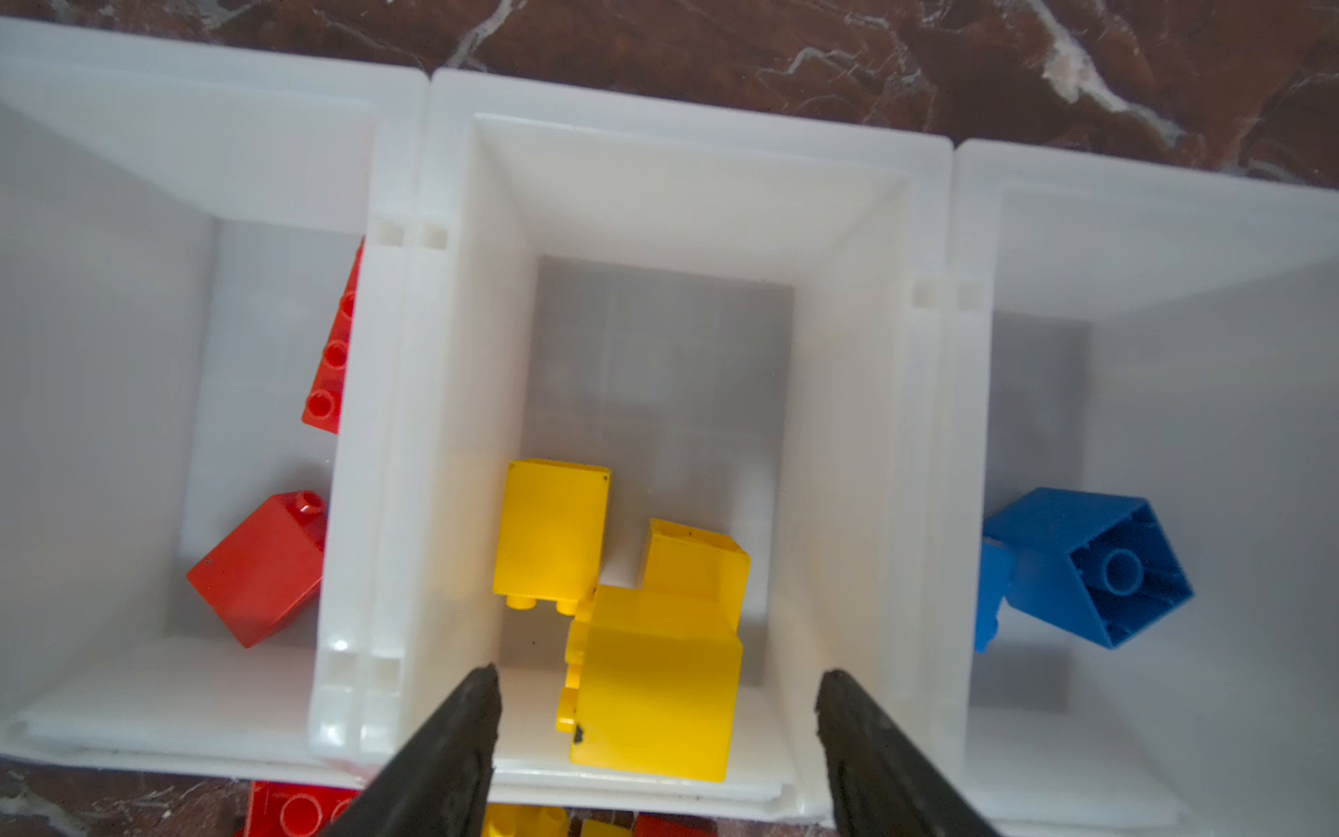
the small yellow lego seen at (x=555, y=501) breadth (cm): 3.1
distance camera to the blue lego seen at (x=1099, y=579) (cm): 14.4
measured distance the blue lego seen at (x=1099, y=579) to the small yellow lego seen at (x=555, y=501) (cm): 16.9
